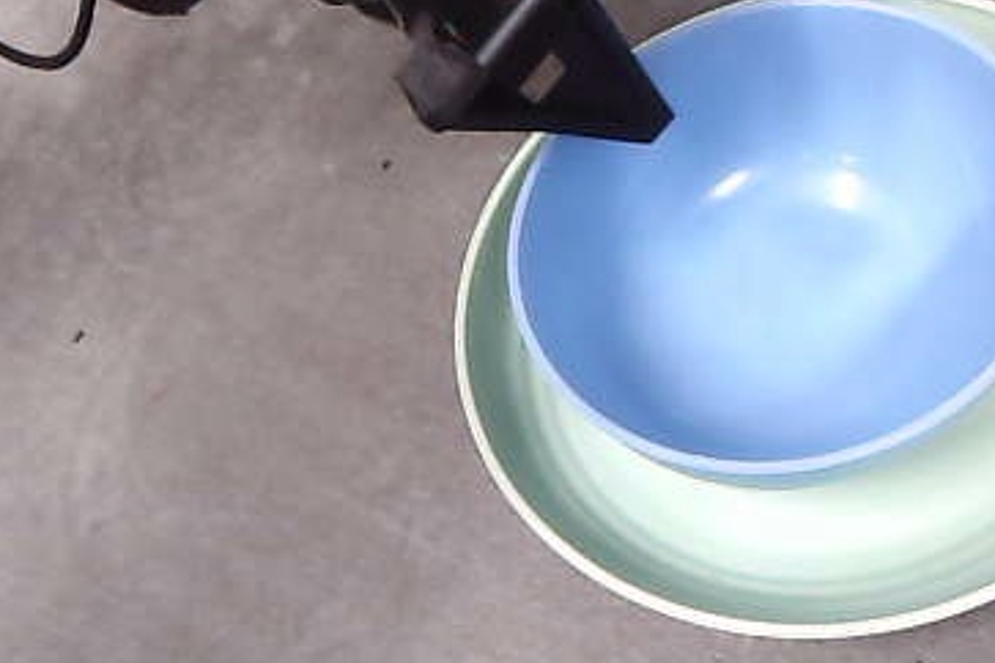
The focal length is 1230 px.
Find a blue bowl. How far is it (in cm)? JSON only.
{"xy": [777, 291], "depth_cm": 36.2}
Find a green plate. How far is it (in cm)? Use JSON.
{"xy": [936, 527], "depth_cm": 32.2}
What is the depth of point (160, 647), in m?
0.373
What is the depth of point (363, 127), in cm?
43.2
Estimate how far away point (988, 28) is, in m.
0.356
